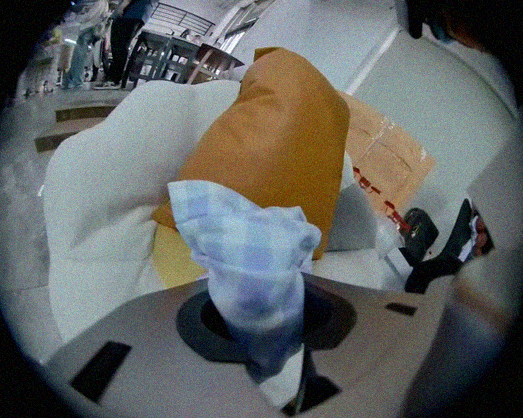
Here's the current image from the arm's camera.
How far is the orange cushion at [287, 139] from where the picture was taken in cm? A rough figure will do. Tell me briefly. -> Close to 16 cm.
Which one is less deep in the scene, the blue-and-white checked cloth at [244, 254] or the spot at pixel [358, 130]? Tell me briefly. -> Should be the blue-and-white checked cloth at [244, 254].
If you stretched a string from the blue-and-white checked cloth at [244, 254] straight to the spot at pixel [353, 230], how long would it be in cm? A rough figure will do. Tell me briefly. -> Around 43 cm.
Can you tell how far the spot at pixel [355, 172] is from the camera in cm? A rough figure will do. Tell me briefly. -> Depth: 55 cm.
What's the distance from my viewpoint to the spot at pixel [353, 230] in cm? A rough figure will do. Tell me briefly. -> 35 cm from the camera.
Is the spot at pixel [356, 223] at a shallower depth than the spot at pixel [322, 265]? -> no
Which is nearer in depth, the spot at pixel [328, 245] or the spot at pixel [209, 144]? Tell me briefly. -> The spot at pixel [209, 144], it seems.
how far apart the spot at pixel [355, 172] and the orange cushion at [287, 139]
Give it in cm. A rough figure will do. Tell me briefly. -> Close to 61 cm.
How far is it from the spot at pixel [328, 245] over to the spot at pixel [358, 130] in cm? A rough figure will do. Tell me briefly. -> About 85 cm apart.
